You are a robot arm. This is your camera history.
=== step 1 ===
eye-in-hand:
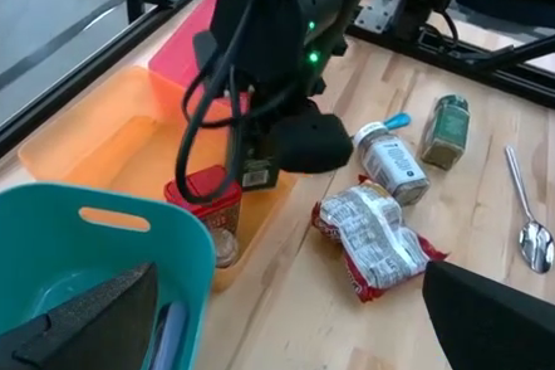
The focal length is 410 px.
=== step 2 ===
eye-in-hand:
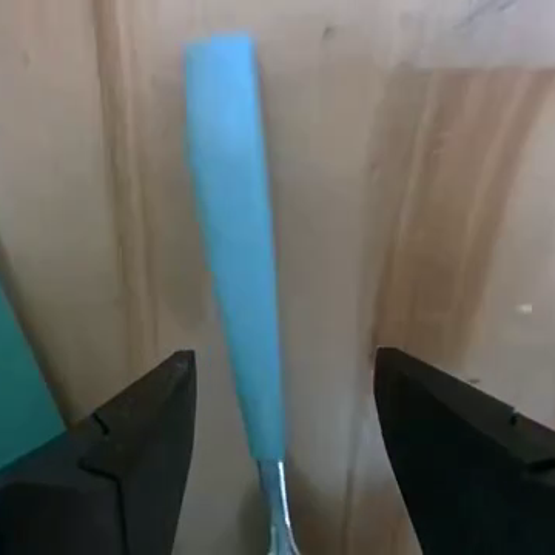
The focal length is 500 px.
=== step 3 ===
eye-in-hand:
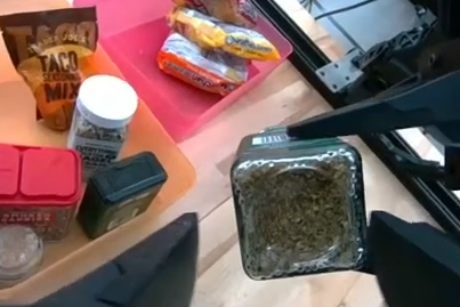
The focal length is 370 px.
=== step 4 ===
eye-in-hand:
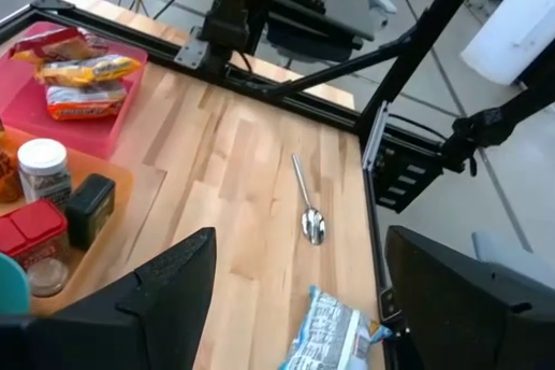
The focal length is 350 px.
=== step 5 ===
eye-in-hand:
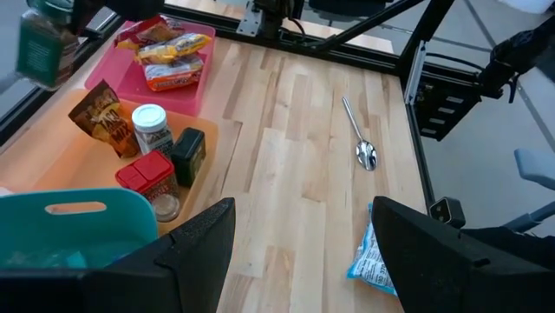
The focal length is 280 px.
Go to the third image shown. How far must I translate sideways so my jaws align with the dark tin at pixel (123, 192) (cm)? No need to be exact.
11 cm left
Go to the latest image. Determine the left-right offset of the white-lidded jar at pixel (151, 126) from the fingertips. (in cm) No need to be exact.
19 cm left
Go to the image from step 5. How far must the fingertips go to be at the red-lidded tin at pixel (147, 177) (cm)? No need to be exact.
31 cm
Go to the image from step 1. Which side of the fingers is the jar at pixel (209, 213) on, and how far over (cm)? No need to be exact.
5 cm left
